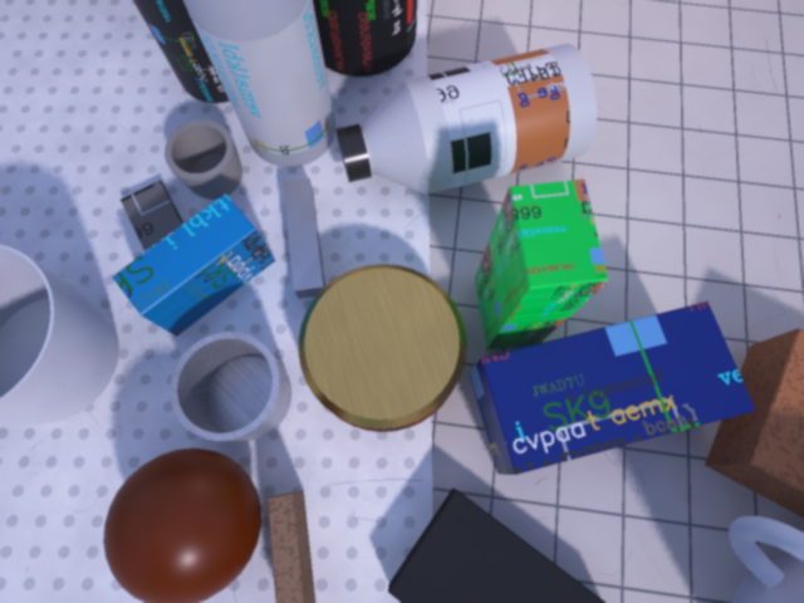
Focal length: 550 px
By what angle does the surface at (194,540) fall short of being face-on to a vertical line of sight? 26 degrees
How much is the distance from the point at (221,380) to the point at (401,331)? 10.5 cm
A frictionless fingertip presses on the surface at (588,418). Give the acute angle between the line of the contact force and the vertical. 0 degrees
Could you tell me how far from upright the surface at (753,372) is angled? 0 degrees
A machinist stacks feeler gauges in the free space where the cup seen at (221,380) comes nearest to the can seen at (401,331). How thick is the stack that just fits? 1.0 cm
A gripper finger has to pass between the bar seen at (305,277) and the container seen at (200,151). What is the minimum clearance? 2.8 cm
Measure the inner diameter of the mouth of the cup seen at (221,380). 4.5 cm
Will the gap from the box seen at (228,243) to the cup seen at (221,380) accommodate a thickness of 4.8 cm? no
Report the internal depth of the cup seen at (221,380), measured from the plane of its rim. 3.7 cm
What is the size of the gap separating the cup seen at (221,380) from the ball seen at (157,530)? 0.5 cm
